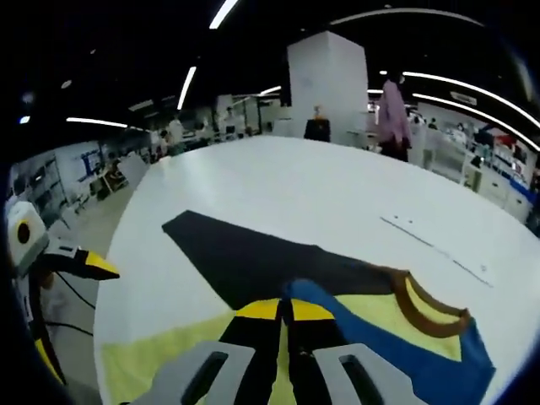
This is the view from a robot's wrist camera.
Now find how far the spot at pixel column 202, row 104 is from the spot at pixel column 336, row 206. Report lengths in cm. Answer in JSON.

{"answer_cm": 523.5}

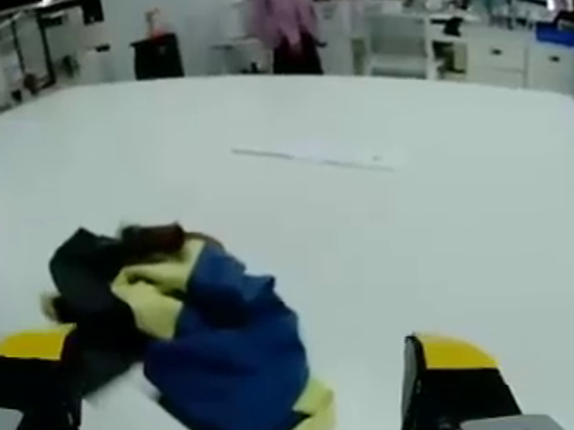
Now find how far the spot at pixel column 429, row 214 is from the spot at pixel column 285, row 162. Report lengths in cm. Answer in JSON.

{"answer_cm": 25.2}

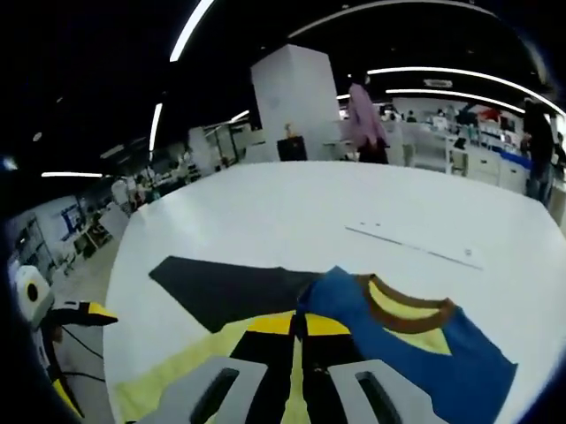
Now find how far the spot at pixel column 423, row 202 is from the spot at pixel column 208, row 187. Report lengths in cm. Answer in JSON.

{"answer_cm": 111.7}

